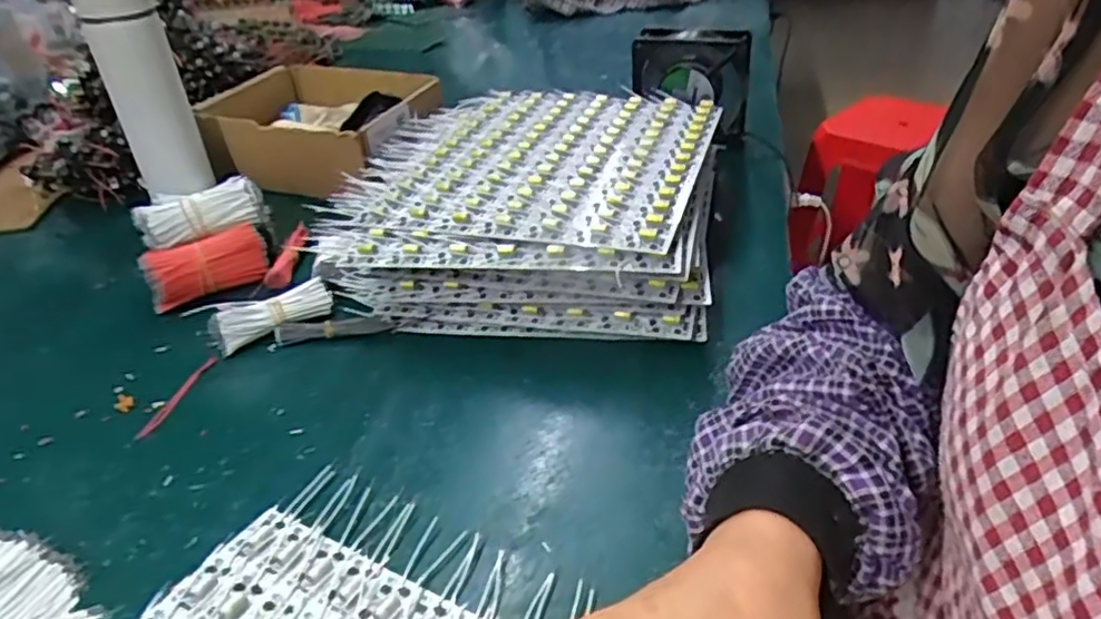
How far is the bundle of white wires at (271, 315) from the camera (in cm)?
55.4
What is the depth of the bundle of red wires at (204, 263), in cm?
60.1
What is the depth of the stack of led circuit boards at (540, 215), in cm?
62.9
